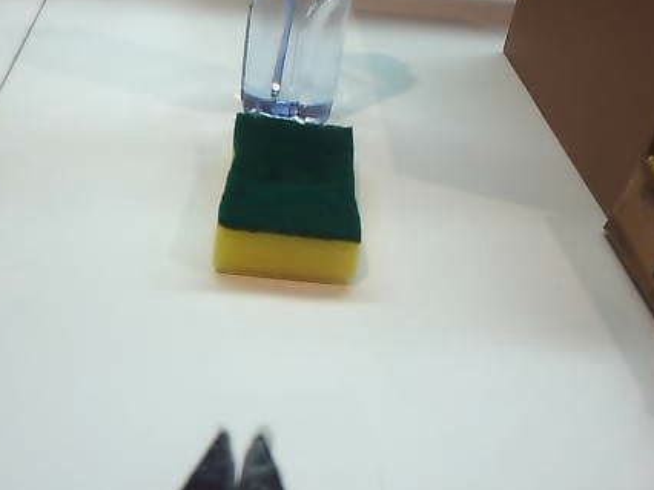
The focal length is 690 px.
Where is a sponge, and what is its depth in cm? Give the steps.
Pixel: (289, 214)
Endpoints: (224, 191), (356, 206)
Apparent span = √((356 - 224)² + (206 - 191)²) = 133 px
Physical span ≈ 6.7 cm
Depth = focal length · physical span / apparent span = 690 · 6.7 / 133 = 34.8 cm
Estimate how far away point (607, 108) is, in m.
0.425
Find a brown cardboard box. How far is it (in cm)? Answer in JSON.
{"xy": [648, 40], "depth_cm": 38.5}
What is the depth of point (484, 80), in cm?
55.4
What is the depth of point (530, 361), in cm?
32.0
